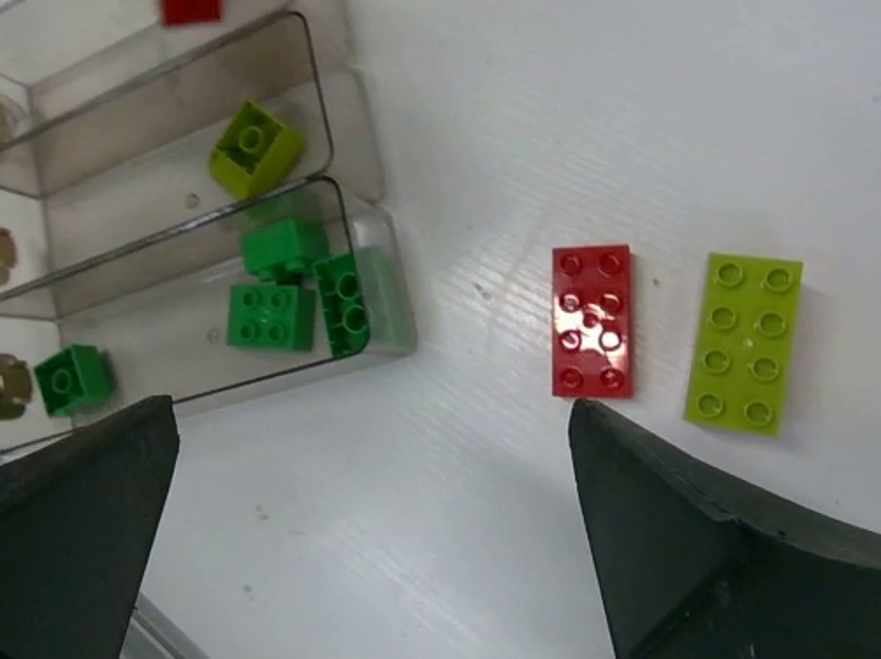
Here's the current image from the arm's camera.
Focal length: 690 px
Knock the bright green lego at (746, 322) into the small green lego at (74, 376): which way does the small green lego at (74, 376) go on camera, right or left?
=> left
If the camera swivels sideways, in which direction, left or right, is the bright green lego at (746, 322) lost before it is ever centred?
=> left
